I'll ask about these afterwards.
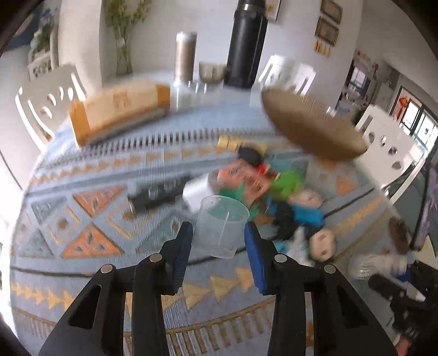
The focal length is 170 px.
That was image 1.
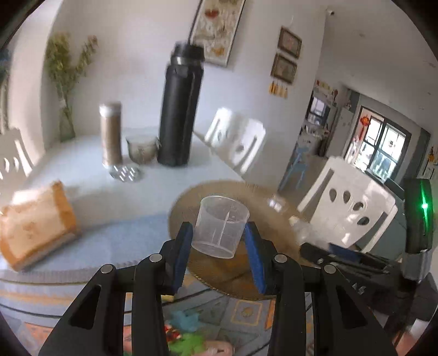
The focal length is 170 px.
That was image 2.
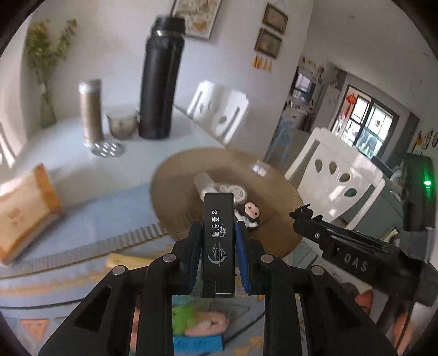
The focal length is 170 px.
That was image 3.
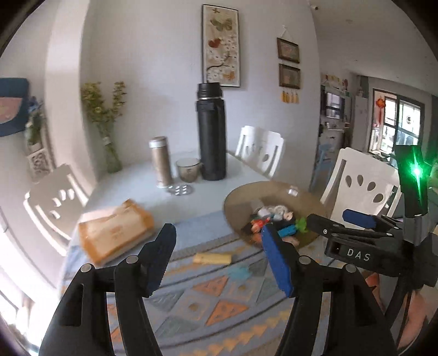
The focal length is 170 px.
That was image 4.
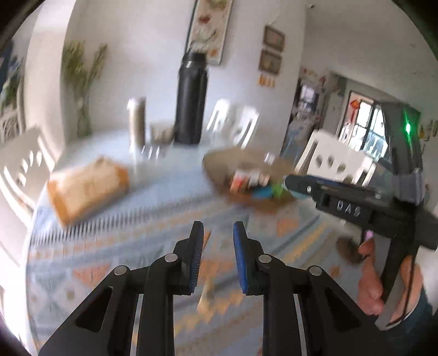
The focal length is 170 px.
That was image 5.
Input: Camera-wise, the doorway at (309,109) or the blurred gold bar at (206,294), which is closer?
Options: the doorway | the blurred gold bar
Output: the blurred gold bar
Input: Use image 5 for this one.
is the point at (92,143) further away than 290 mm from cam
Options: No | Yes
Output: Yes
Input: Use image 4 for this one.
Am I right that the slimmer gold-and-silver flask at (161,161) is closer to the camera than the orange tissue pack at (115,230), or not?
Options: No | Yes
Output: No
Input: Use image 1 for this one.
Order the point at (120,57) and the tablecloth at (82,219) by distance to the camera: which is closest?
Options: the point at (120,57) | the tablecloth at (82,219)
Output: the tablecloth at (82,219)
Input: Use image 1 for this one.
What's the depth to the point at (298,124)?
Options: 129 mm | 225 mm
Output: 225 mm
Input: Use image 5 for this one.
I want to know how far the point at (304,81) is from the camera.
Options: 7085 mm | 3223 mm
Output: 3223 mm
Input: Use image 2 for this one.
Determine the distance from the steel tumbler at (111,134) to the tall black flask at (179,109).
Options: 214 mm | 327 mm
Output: 214 mm
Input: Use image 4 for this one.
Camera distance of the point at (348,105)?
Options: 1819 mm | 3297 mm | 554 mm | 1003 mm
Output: 3297 mm
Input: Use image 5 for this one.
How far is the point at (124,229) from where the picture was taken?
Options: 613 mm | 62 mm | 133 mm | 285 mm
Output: 285 mm
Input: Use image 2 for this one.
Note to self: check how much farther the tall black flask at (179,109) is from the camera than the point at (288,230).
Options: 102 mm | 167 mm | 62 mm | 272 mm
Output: 102 mm
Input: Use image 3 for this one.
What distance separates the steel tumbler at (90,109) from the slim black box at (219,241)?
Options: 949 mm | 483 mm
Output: 483 mm
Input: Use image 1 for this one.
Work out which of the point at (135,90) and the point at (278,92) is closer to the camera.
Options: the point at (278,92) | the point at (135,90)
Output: the point at (135,90)
